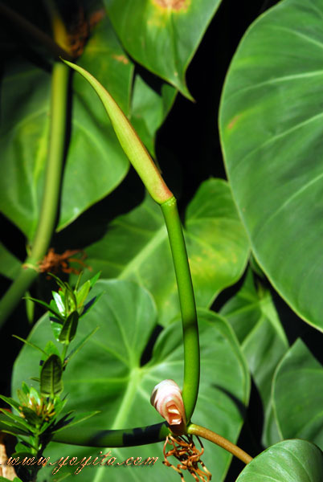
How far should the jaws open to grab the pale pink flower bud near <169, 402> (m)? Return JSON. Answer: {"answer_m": 0.023}
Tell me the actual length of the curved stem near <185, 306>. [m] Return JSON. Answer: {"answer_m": 0.177}
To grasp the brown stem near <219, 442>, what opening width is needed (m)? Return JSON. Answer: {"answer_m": 0.008}
